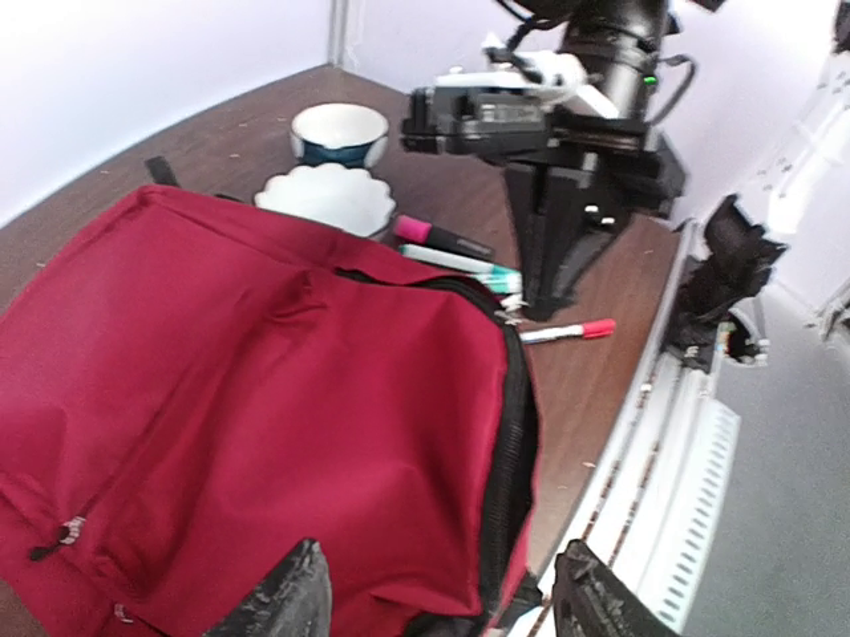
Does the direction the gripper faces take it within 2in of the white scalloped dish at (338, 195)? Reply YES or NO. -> NO
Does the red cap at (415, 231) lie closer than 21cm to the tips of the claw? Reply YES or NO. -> NO
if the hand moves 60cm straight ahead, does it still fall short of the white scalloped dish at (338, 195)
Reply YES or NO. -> NO
